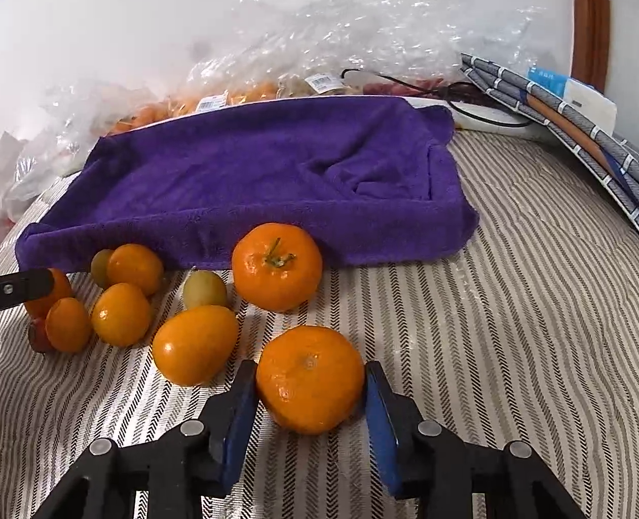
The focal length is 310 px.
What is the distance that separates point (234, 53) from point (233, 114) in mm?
183

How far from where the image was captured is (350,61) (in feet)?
1.100

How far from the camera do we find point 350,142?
26.1 cm

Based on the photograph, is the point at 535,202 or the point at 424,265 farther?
the point at 535,202

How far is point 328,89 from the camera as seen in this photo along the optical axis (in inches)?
13.44

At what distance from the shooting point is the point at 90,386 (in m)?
0.125

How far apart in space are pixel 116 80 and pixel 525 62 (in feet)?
2.297

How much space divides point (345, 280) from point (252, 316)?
52mm

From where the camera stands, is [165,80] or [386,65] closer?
[386,65]

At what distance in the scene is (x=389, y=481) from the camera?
6.3 cm

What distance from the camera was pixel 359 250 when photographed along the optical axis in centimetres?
16.1

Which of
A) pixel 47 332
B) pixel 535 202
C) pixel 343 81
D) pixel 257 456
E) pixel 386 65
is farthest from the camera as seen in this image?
pixel 343 81

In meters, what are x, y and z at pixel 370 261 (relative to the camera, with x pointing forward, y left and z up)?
(0.164, -0.027, -0.001)

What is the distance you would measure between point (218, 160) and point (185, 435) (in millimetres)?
264

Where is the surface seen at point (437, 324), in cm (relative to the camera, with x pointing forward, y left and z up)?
(13.9, -5.6, -3.0)

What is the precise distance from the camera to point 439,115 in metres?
0.272

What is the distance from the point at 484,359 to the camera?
4.85 inches

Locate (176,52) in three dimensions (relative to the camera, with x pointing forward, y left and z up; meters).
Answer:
(0.399, 0.234, 0.355)

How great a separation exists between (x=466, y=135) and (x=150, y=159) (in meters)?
0.359

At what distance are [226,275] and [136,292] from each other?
5.4cm

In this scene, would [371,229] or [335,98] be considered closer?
[371,229]

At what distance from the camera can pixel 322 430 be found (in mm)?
95

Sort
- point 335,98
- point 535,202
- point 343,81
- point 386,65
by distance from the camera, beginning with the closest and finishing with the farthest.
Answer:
point 535,202
point 335,98
point 386,65
point 343,81
